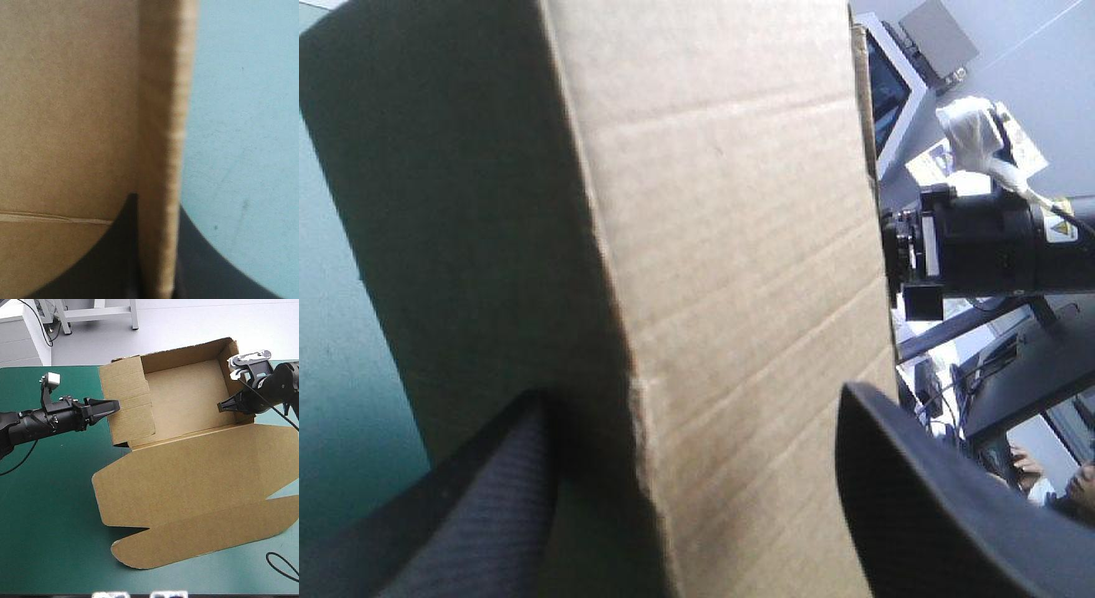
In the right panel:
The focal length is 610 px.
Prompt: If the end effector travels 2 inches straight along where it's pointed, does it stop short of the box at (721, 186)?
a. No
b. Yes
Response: a

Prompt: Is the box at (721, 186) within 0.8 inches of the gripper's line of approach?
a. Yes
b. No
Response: b

